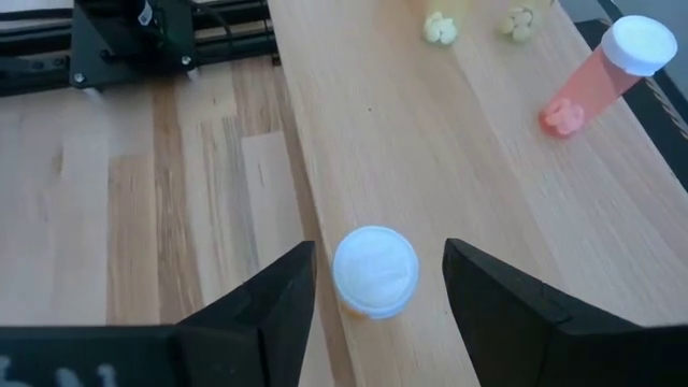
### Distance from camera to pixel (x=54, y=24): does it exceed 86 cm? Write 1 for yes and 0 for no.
0

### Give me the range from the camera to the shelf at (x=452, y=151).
19.2 cm

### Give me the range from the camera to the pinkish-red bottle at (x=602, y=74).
15.6 cm

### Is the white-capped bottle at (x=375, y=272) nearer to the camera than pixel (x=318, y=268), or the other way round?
the white-capped bottle at (x=375, y=272)

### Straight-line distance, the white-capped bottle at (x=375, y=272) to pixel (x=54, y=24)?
49.8 cm

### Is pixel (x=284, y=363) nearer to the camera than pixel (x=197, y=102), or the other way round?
pixel (x=284, y=363)

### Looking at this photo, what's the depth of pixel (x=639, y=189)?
18.7 cm

